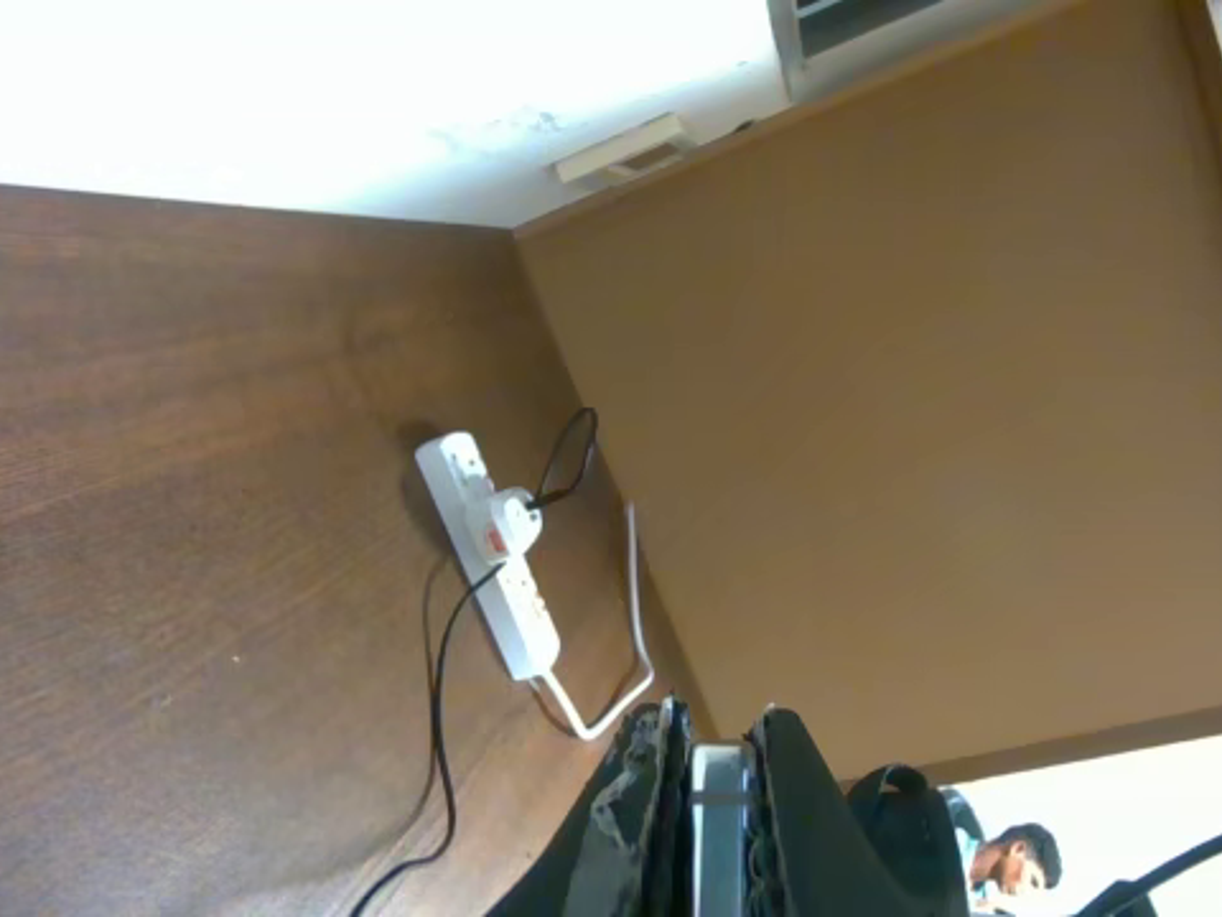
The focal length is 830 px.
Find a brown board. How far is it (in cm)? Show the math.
Location: (920, 322)
Endpoints: (855, 91), (1027, 747)
Size in the image = √((1027 − 855)² + (747 − 91)²) = 678 px
Actual size ≈ 81.6 cm
Depth = focal length × actual size / size in the image = 830 × 81.6 / 678 = 99.9 cm
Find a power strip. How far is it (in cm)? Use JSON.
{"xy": [451, 457], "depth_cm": 64.3}
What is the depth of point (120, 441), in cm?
39.5
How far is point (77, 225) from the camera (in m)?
0.410
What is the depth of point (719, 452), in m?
1.027
